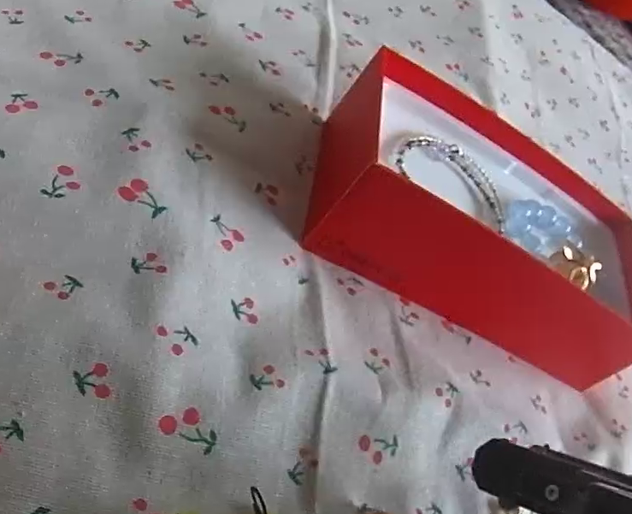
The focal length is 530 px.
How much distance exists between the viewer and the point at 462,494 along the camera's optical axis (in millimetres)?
234

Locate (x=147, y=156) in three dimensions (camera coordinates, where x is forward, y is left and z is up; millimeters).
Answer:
(241, 65, 41)

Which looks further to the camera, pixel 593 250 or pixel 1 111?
pixel 593 250

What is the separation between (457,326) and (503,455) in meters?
0.098

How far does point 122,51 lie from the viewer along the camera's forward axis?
10.95 inches

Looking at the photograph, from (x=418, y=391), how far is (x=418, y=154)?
0.111m

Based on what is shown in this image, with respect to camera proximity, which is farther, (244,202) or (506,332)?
(506,332)

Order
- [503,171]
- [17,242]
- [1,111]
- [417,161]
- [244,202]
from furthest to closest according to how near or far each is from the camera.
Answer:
[503,171] > [417,161] > [244,202] > [1,111] > [17,242]

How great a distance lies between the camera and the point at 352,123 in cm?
28.2

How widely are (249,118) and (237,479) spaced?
17.1 centimetres

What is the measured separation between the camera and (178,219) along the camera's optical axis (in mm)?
229

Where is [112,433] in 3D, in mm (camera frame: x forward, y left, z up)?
(174, 60, -51)

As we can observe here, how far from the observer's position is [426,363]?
26.3 cm

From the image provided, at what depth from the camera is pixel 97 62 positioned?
265mm

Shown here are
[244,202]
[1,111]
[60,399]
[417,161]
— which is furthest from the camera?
[417,161]

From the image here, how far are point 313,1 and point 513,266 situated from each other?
0.238m

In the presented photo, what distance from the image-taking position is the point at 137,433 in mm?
178

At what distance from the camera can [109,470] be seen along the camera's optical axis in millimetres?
169

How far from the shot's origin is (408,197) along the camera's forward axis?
24.2 cm

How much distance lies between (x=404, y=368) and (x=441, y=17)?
313 millimetres

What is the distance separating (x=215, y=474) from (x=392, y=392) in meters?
0.086

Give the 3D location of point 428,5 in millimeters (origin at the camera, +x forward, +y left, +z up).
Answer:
(455, -89, 197)

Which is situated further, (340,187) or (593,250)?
(593,250)
